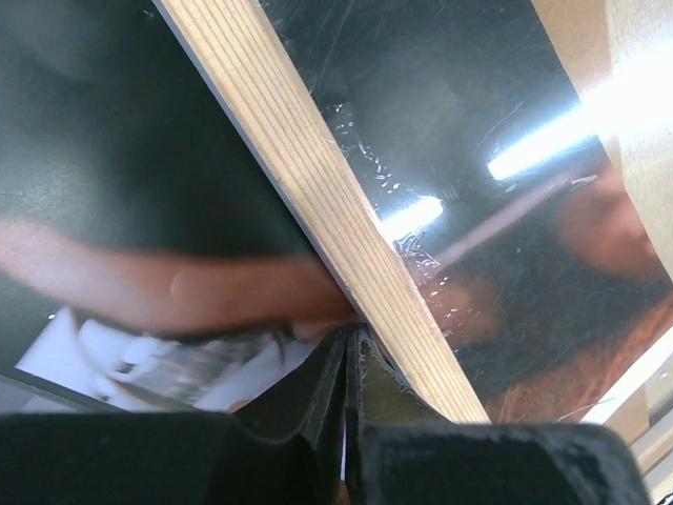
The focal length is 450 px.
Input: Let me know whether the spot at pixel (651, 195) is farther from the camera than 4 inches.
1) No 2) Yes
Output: 2
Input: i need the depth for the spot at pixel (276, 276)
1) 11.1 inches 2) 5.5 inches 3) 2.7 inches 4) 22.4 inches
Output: 2
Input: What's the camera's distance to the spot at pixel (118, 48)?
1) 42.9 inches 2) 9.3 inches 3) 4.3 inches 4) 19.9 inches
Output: 3
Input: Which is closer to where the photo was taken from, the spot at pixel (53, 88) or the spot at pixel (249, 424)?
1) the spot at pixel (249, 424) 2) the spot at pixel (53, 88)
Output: 1
